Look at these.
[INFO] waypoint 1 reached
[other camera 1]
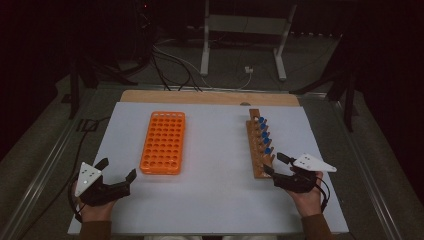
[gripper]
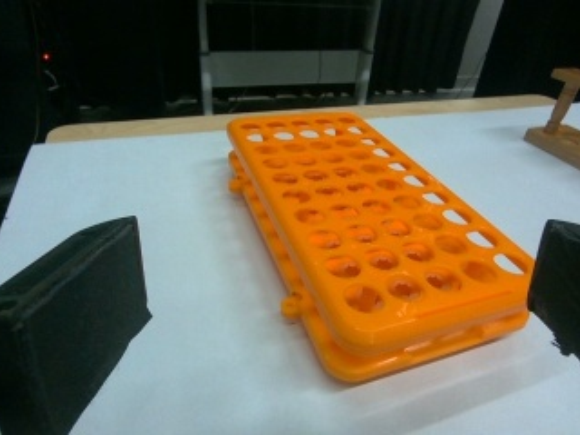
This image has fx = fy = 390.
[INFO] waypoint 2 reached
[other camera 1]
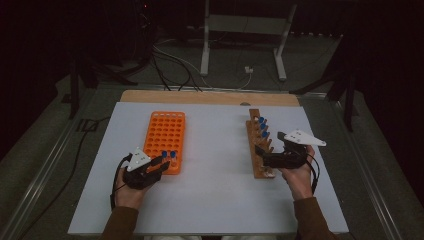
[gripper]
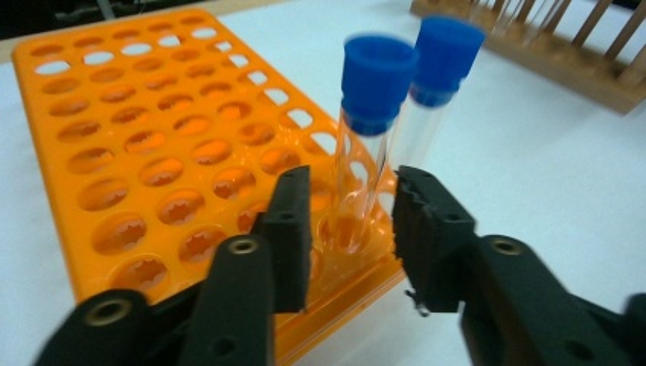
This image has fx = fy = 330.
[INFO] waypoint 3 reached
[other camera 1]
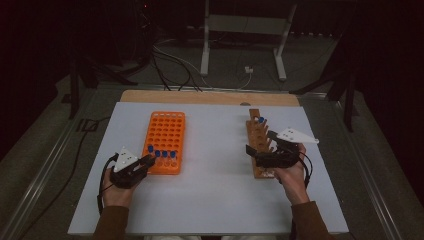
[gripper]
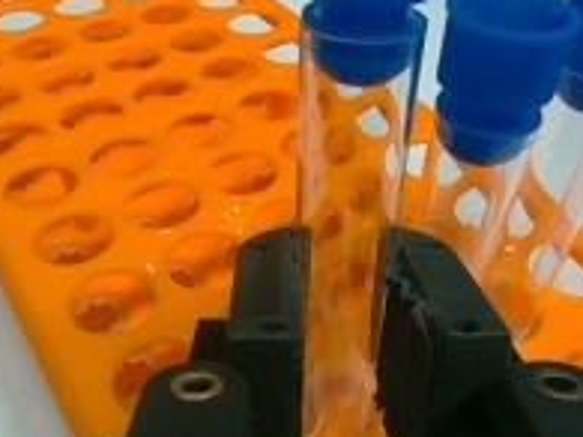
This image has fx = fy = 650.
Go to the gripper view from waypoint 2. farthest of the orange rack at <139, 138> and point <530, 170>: point <530, 170>
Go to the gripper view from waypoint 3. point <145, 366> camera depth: 12.7 cm
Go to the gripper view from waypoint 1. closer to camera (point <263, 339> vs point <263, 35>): point <263, 339>
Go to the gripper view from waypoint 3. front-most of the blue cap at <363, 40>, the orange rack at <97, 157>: the blue cap
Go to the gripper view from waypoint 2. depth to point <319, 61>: 30.4 cm
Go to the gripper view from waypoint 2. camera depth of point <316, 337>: 10.6 cm
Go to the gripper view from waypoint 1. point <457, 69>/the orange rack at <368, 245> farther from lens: point <457, 69>
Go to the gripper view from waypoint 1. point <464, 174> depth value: 39.3 cm
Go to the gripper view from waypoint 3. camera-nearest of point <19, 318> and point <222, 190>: point <19, 318>
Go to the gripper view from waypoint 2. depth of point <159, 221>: 12.3 cm
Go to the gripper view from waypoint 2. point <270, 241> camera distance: 7.4 cm
